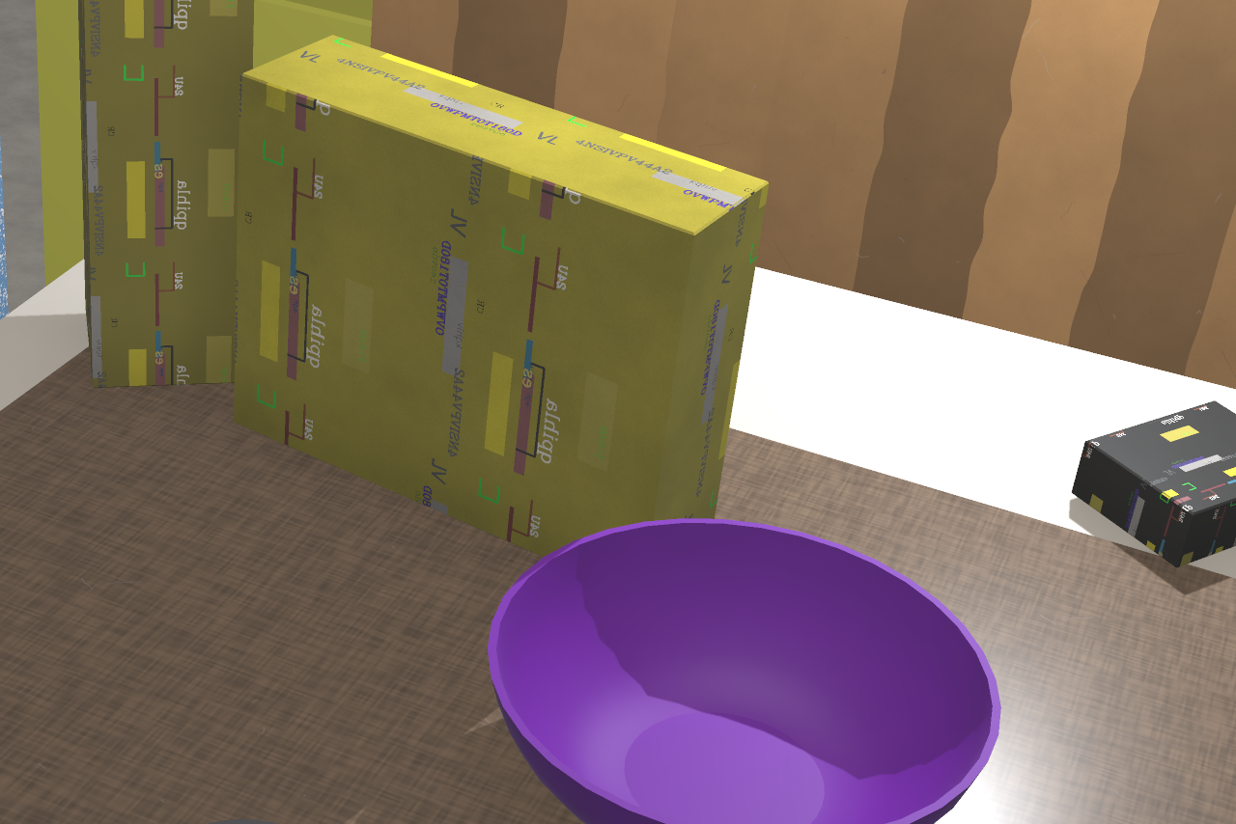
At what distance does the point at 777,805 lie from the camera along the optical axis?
734 millimetres

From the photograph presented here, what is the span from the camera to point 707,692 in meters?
0.782

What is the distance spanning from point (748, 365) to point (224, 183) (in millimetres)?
275

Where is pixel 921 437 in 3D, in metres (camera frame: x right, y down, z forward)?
(0.143, 0.012, 0.976)

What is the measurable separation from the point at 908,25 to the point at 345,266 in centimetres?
49.6

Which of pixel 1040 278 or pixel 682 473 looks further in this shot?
pixel 1040 278

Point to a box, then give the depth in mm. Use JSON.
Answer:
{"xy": [486, 296], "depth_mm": 813}

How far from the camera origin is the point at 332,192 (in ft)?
2.727

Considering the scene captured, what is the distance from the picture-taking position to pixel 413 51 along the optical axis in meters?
1.333

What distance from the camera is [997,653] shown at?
832mm

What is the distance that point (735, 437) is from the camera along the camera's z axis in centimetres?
95.3

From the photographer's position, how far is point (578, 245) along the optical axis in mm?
780

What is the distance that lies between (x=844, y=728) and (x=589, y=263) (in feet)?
0.648

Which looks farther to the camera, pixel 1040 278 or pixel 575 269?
pixel 1040 278

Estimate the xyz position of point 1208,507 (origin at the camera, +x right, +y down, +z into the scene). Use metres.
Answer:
(0.253, 0.041, 0.891)

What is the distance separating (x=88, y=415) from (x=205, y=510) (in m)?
0.090

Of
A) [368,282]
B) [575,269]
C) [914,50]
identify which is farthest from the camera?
[914,50]

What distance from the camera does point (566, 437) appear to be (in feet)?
2.695
